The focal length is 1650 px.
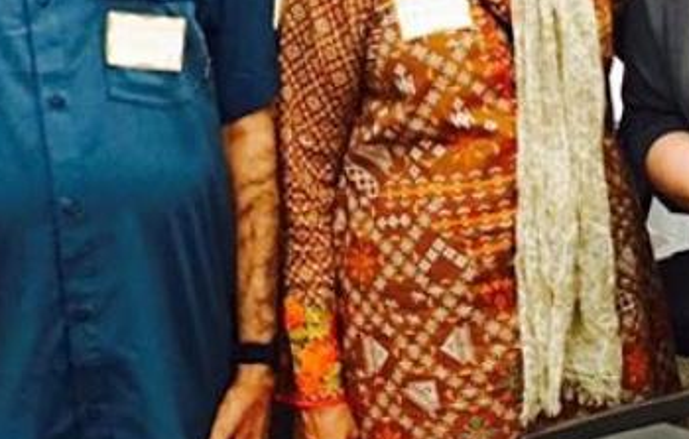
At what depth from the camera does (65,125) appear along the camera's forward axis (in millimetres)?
1828

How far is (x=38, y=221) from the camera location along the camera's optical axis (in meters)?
1.83

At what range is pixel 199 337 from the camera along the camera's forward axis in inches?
76.8

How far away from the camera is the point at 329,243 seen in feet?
6.73

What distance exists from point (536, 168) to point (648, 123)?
168 millimetres

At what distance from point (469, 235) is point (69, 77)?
521mm

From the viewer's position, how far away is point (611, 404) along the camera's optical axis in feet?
6.88

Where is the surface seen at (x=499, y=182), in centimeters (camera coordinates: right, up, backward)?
(19, 5, -200)

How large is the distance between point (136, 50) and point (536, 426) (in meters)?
0.69

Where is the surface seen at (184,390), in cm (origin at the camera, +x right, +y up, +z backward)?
(-19, -20, -195)

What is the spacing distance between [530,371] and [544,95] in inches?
13.6

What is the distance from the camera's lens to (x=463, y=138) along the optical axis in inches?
78.5

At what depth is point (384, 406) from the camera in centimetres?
209

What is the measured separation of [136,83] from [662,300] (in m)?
0.78

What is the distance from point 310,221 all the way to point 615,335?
1.38 ft

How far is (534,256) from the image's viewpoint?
201cm

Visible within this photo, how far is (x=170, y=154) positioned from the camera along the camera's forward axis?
73.6 inches

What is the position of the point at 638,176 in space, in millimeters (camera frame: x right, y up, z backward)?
(383, 56, -2121)
